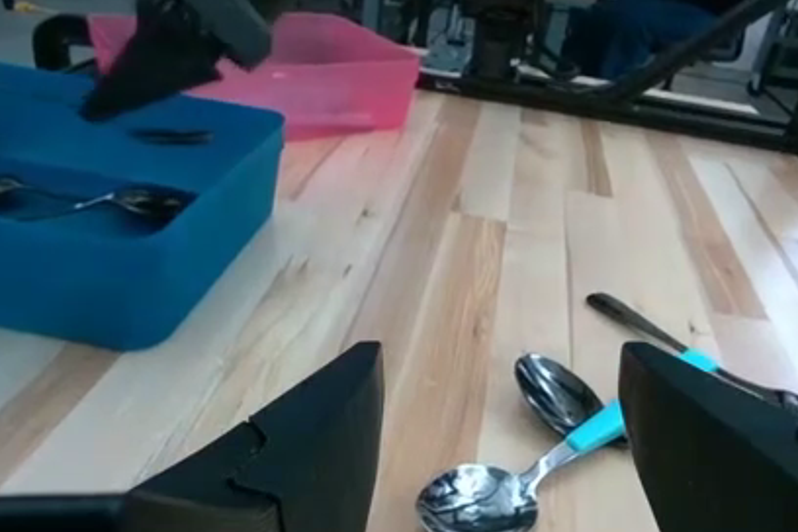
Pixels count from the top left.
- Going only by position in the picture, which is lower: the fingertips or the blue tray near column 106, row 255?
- The fingertips.
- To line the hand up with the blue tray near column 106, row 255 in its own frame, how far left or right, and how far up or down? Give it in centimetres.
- 15.5 cm left, 3.4 cm down.
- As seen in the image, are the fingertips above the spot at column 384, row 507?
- Yes.
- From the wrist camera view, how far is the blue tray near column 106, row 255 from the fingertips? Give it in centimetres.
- 22.3 cm.
